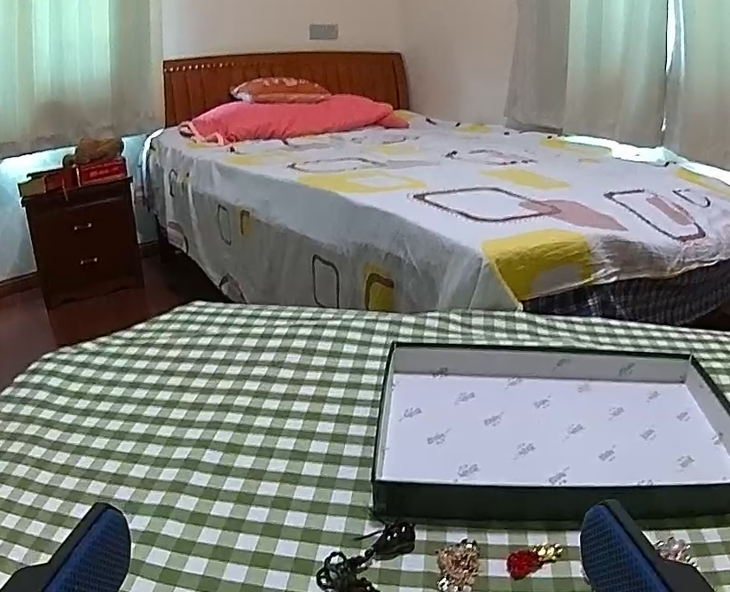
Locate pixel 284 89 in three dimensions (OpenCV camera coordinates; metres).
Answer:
(-0.354, -0.930, 2.317)

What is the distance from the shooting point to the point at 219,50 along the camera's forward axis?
2.475 metres

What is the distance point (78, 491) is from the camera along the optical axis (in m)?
0.388

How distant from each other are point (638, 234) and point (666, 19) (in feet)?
4.230

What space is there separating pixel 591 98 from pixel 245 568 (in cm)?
212.2

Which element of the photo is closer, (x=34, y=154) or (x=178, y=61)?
(x=34, y=154)

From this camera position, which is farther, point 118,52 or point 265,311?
point 118,52

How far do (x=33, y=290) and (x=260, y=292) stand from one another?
1542 mm

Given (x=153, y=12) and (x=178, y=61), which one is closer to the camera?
(x=153, y=12)

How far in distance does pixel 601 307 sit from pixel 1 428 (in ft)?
2.857

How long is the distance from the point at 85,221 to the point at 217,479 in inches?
76.64

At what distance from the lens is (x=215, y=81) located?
2451 mm

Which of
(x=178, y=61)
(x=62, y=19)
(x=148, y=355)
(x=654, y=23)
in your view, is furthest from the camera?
(x=178, y=61)

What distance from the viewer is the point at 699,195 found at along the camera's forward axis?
4.404 ft

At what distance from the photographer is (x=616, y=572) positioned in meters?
0.087

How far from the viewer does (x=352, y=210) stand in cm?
97.6

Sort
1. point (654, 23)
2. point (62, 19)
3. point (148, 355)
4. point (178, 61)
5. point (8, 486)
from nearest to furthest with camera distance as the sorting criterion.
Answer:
1. point (8, 486)
2. point (148, 355)
3. point (654, 23)
4. point (62, 19)
5. point (178, 61)

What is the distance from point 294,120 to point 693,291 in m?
1.687

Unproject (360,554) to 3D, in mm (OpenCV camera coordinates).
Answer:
(-3, 174, 341)

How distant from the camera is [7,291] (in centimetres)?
218.6

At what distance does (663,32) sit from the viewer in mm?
1653

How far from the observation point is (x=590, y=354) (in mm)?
535

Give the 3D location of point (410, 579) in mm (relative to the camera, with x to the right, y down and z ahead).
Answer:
(30, 182, 320)
